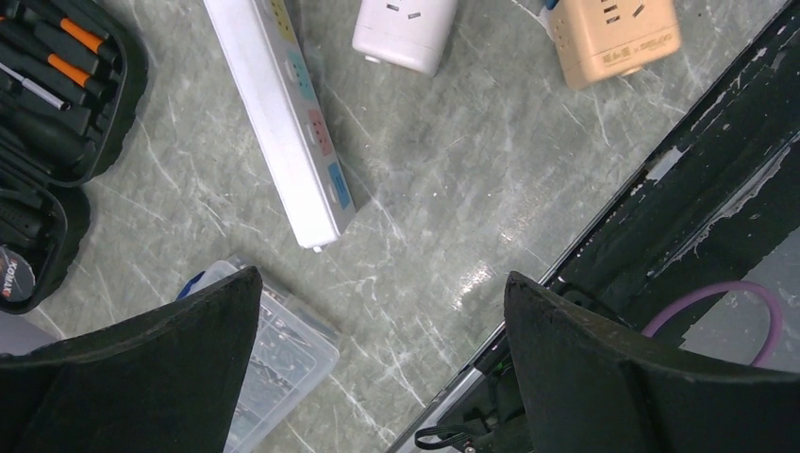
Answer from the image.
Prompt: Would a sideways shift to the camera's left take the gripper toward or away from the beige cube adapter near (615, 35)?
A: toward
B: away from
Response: B

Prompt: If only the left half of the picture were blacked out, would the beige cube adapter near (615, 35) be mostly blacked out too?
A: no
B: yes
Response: A

